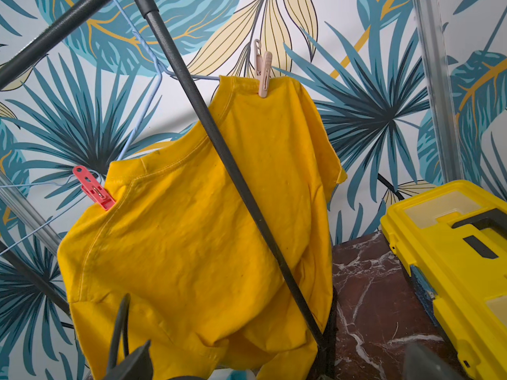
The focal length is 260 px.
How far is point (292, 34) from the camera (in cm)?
58.0
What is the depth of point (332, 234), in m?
0.781
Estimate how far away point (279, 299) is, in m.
0.464
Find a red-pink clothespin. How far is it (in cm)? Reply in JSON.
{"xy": [92, 188], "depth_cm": 26.4}
